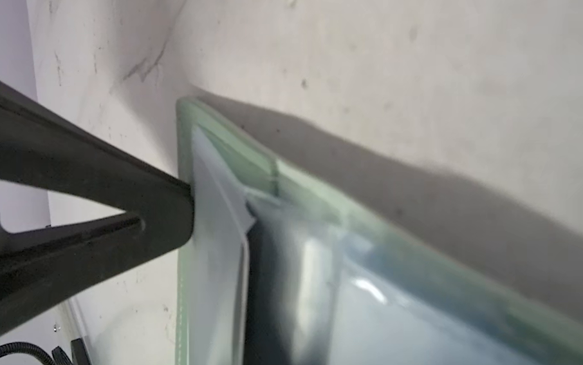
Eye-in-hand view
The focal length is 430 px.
Operator: From the camera's point of view, is the spot at (162, 324) or the spot at (305, 295) farther away?
(A) the spot at (305, 295)
(B) the spot at (162, 324)
Robot: B
Operator: Based on this photo, what's the distance between the spot at (273, 112) and the spot at (548, 142)?
(A) 51 millimetres
(B) 15 millimetres
(C) 28 millimetres
Robot: A
Operator: How far into the scene is the spot at (316, 90), counting from the camera?
(A) 79 millimetres
(B) 43 millimetres
(C) 274 millimetres
(D) 147 millimetres
Robot: A
Operator: which is deeper the spot at (548, 142) or the spot at (309, 337)
(A) the spot at (309, 337)
(B) the spot at (548, 142)
Robot: A
Operator: how far apart the spot at (162, 324) and the spot at (305, 295)
(A) 79 millimetres
(B) 53 millimetres
(C) 118 millimetres
Robot: C
Operator: Where along the depth axis is the spot at (351, 136), counting from the camera?
(A) 75 millimetres
(B) 43 millimetres
Robot: A
Operator: Estimate the camera's range to the spot at (273, 112).
(A) 91 millimetres
(B) 62 millimetres
Robot: A
